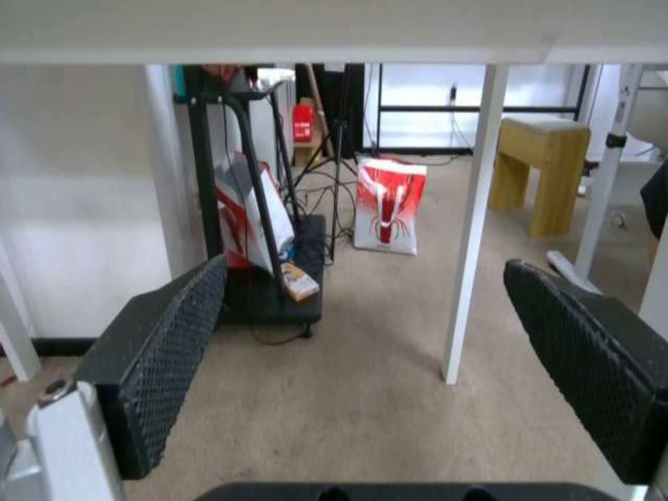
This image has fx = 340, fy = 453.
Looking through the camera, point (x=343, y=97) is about 2.36 m away.
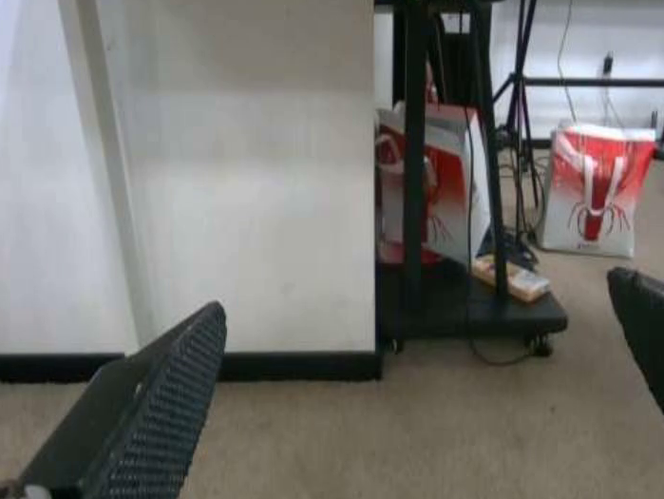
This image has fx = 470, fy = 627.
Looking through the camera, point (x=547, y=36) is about 2.58 m away.
